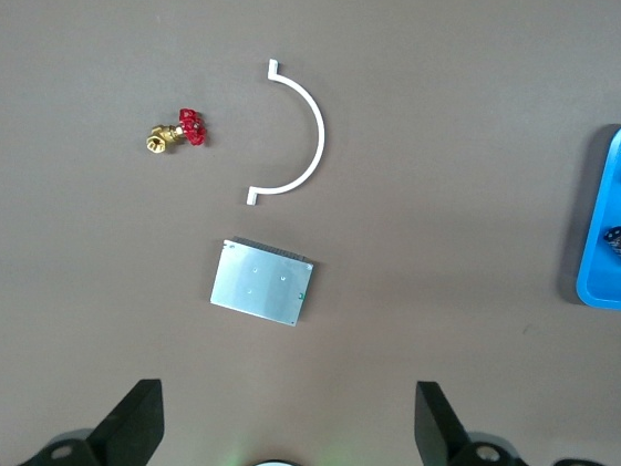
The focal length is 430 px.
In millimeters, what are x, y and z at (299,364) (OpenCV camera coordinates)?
(-18, 210, 678)

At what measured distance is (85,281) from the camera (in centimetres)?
66.5

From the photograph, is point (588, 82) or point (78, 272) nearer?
point (588, 82)

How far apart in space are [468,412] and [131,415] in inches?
26.84

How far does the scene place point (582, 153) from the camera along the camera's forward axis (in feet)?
1.961

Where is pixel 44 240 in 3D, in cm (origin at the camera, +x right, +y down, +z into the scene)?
(-40.6, 1.2, 65.5)

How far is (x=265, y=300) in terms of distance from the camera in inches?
24.36

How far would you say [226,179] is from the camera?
2.055 feet

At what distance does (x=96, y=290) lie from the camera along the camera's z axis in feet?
2.190

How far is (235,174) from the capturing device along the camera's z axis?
62.4 cm

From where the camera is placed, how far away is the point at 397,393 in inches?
26.82

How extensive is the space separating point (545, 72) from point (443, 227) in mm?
249

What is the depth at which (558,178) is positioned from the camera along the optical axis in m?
0.606

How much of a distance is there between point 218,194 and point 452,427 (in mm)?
554

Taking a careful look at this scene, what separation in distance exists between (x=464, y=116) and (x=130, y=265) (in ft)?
1.763

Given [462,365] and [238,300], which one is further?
[462,365]

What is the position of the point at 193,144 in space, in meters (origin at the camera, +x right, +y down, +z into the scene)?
(-0.159, -0.120, 0.585)

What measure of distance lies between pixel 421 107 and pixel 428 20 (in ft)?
0.369

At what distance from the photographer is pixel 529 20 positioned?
1.864ft

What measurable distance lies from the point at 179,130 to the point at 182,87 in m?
0.064

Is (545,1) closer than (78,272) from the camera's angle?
Yes
